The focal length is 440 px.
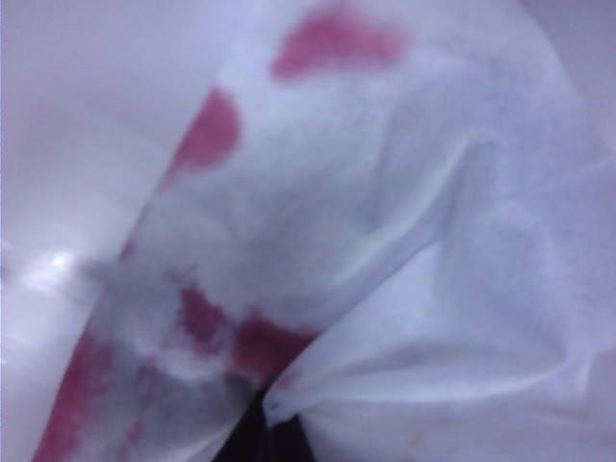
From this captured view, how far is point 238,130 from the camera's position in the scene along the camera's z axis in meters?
0.10

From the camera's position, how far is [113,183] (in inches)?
4.00

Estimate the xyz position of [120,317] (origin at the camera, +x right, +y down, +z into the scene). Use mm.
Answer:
(-46, 21, 105)

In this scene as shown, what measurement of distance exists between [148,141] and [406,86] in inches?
2.49

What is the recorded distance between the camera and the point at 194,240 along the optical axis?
104 millimetres

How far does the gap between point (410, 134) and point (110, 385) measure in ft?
0.31

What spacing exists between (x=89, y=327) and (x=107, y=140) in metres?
0.04

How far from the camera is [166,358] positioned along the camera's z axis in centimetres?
10.4

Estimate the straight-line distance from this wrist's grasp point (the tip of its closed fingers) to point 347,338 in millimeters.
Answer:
23

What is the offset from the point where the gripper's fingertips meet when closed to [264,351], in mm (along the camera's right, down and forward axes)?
(-3, -8, 8)

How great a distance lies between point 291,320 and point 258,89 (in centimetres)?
5.6

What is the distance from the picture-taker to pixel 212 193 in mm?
104

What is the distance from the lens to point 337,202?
10.6 centimetres

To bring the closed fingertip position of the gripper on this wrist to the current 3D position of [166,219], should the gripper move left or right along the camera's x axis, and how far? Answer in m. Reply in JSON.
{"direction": "left", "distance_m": 0.026}

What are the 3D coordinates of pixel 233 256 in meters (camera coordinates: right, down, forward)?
(-0.019, 0.006, 0.105)

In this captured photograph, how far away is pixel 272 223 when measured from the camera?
10.6 centimetres

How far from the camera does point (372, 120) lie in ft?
0.35

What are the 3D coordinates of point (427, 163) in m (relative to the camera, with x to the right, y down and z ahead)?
(0.029, -0.017, 0.110)

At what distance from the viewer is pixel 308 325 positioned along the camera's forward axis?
10.6cm

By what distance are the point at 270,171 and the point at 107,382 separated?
0.207 feet
